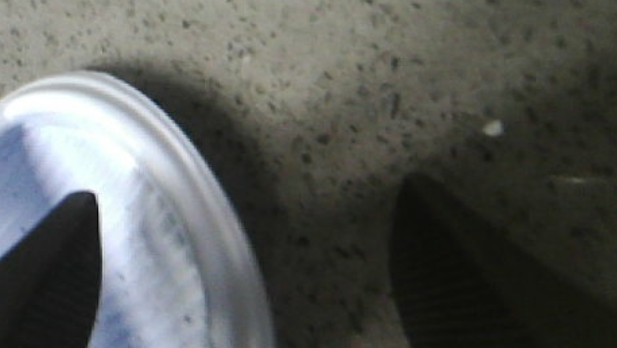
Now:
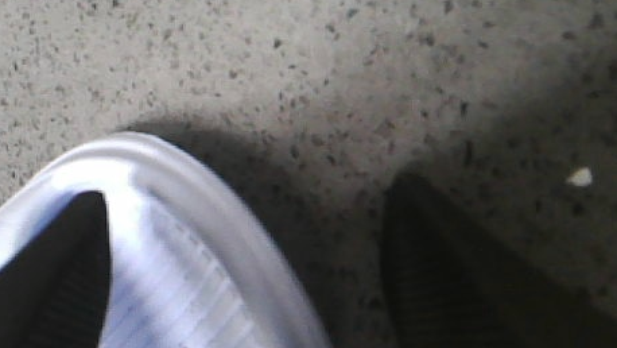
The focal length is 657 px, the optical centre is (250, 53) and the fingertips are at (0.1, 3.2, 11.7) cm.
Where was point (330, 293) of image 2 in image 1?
[263, 231]
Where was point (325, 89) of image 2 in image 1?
[271, 42]
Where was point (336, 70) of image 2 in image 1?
[283, 24]
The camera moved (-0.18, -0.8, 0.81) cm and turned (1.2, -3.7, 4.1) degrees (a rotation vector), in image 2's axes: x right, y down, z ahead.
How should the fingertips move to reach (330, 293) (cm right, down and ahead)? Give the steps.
Same point in image 1: (263, 231)
Lens distortion: small
With the camera's turn undone = (263, 231) rotated by (-1.2, 3.7, -4.1) degrees = (319, 244)
Shift in y = 244 - 293 = -49 px
Pixels from centre = 244 - 53 = 191 px
Depth = (focal length * move down - pixels from centre * move ahead) / shift = (657 * (-0.8) - 191 * 0.81) / (-49) = (-525.6 - 154.71) / (-49) = -680.31 / (-49) = 13.9 cm
Right of the camera = (x - centre x) * depth / focal length = (330 - 250) * 13.9 / 657 = 1.7 cm
Down from the camera = (y - centre y) * depth / focal length = (293 - 53) * 13.9 / 657 = 5.1 cm
From the fingertips = (right, down, depth) - fingertips = (1.7, 5.1, 13.9) - (0.1, 3.2, 11.7) = (1.6, 1.9, 2.2) cm
Is that point where the fingertips would close? no
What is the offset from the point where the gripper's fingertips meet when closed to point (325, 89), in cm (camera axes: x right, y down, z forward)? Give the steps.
Same point in image 1: (271, 42)
Lens distortion: small
With the camera's turn undone = (271, 42) rotated by (-1.2, 3.7, -4.1) degrees = (313, 53)
Shift in y = 53 - 89 = -36 px
Pixels from centre = 53 - 53 = 0 px
Depth = (focal length * move down - pixels from centre * move ahead) / shift = (657 * (-0.8) - 0 * 0.81) / (-36) = (-525.6 - 0) / (-36) = -525.6 / (-36) = 14.6 cm
Right of the camera = (x - centre x) * depth / focal length = (325 - 250) * 14.6 / 657 = 1.7 cm
Down from the camera = (y - centre y) * depth / focal length = (89 - 53) * 14.6 / 657 = 0.8 cm
From the fingertips = (right, down, depth) - fingertips = (1.7, 0.8, 14.6) - (0.1, 3.2, 11.7) = (1.6, -2.4, 2.9) cm
Is that point where the fingertips would close? no
